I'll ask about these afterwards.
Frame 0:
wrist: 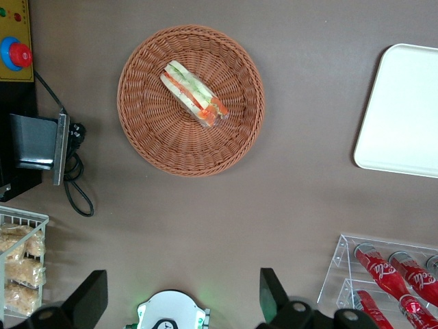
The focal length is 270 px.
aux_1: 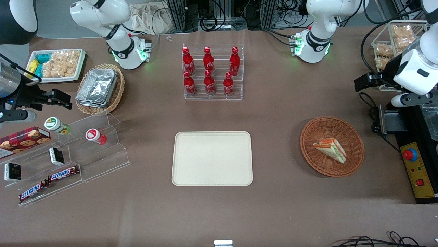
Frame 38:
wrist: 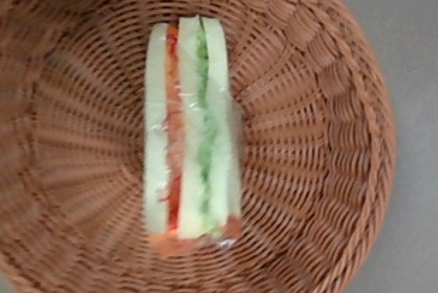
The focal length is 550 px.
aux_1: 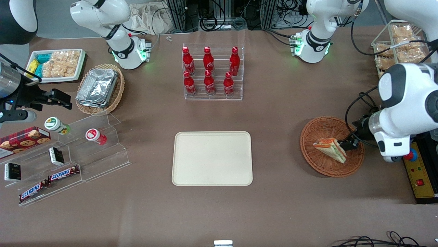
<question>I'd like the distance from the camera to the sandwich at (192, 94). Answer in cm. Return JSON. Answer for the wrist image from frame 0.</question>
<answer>{"answer_cm": 46.4}</answer>
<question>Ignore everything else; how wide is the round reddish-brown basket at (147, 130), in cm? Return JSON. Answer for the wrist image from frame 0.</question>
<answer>{"answer_cm": 28.8}</answer>
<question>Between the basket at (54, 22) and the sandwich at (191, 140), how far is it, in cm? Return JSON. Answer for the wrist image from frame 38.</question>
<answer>{"answer_cm": 14.4}</answer>
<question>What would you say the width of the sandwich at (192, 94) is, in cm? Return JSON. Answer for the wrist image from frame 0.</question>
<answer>{"answer_cm": 5.1}</answer>
